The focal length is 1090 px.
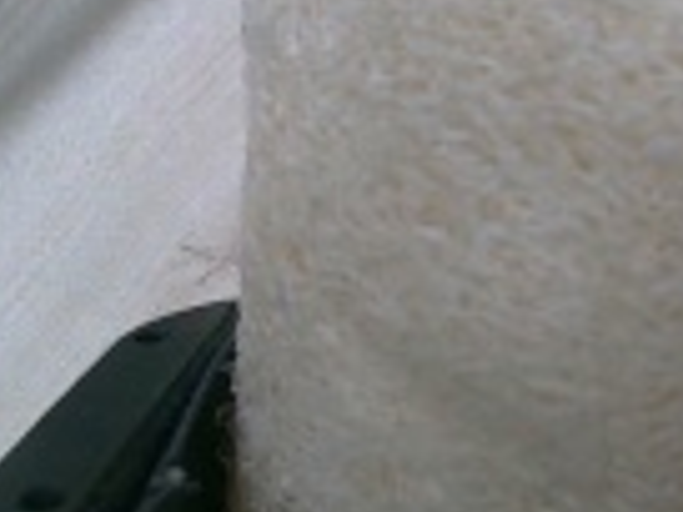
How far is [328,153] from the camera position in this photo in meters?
0.067

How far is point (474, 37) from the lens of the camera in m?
0.060

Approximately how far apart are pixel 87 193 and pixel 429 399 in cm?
12.8

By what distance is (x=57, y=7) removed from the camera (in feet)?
0.596

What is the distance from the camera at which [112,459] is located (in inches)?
2.87

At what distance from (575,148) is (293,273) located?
20 millimetres

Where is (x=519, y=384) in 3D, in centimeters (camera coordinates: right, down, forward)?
(1.0, 0.7, 6.3)

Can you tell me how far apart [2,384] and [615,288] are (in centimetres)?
14.4

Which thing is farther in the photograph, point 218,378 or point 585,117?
point 218,378

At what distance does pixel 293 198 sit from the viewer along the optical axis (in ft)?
0.227

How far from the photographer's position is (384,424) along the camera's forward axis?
68 mm

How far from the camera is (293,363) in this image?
0.235 ft

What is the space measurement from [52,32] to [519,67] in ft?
0.446

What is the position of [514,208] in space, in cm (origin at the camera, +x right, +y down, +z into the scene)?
(1.0, -0.3, 6.1)

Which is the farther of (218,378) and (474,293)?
(218,378)

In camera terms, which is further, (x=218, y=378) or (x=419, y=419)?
(x=218, y=378)

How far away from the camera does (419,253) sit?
6.4 cm

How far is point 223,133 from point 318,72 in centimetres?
12.0

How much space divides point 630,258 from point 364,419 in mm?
20

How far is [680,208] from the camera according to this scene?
5.9cm

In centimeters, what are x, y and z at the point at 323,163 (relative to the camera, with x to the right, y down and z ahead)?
(-0.1, -0.6, 6.7)
